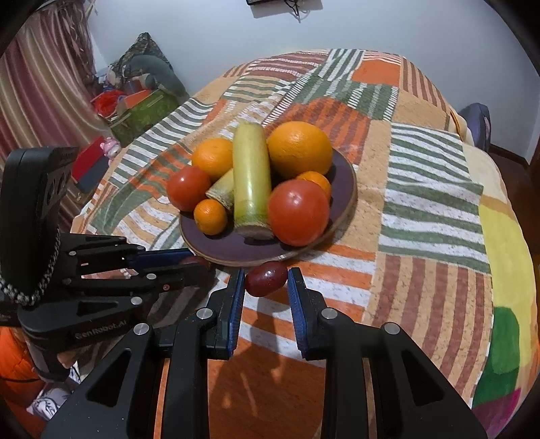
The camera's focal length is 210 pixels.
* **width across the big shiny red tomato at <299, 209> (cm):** 4
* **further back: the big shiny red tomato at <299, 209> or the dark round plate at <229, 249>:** dark round plate
